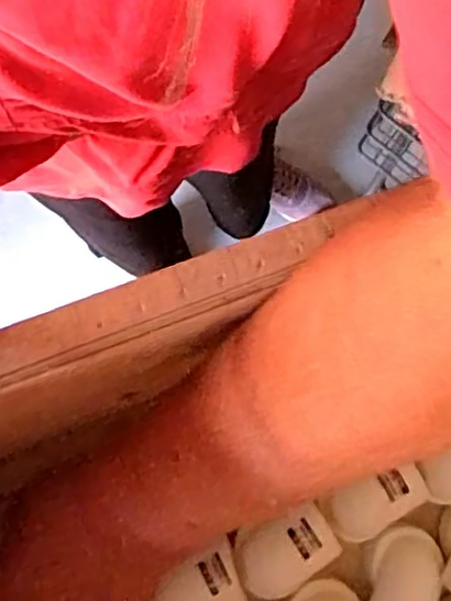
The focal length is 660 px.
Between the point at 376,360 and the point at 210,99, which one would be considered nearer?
the point at 376,360

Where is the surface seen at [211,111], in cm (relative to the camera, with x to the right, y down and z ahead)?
(-0.6, -7.7, 26.0)

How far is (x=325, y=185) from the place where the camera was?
112.9cm

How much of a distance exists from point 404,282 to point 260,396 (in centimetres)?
6.6

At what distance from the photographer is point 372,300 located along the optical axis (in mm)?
169

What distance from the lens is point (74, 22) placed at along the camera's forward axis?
0.172 metres

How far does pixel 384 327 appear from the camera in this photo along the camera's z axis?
0.544 feet

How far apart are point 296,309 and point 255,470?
56 millimetres

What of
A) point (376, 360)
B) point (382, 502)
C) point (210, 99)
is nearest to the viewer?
point (376, 360)

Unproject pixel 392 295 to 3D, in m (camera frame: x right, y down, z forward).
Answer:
(0.041, -0.002, 0.163)

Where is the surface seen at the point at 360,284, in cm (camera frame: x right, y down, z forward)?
(3.5, -0.5, 17.2)

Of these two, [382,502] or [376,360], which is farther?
[382,502]

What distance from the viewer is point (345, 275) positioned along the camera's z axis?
0.177 meters

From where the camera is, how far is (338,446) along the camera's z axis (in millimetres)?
192

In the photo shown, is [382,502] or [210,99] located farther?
[382,502]

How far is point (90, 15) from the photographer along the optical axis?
17.2 cm

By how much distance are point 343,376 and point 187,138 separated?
0.505 ft

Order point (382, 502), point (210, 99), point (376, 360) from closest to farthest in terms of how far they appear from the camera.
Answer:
point (376, 360) < point (210, 99) < point (382, 502)

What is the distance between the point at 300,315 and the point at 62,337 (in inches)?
3.01

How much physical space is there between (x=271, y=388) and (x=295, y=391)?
10mm

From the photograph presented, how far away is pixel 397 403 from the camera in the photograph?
0.565 feet

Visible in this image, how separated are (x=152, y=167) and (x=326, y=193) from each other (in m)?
0.798

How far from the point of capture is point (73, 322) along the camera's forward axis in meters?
0.218
